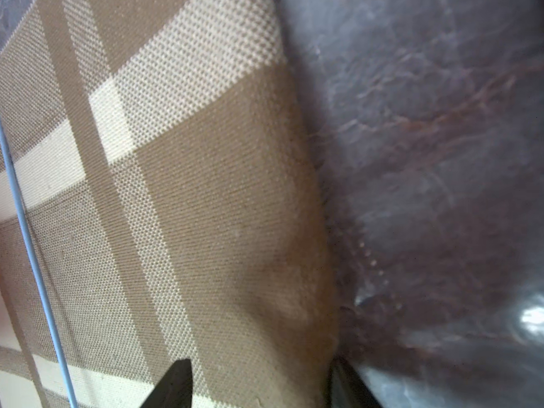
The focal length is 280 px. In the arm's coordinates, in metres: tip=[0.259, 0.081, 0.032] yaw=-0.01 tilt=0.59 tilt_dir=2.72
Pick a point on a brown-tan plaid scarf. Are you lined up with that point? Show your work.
Brown-tan plaid scarf: at (145, 98)
Where the gripper would land: (274, 354)
Error right in the picture ≈ -0.061 m
Error up in the picture ≈ 0.089 m
Picture right, in the arm's axes = (cos(yaw), sin(yaw)) = (cos(-0.01), sin(-0.01)) = (1.000, -0.010)
Picture up, in the arm's axes = (-sin(yaw), cos(yaw)) = (0.010, 1.000)
Move = error right × picture right + error up × picture up = -0.061 × (1.000, -0.010) + 0.089 × (0.010, 1.000) = (-0.060, 0.090) m
New position = tip + move = (0.259, 0.081) + (-0.060, 0.090) = (0.199, 0.171) m
Length of the move = √((-0.060)² + 0.090²) = 0.108 m
Lined up (within 0.02 m)? 0.108 ≥ 0.02, so no
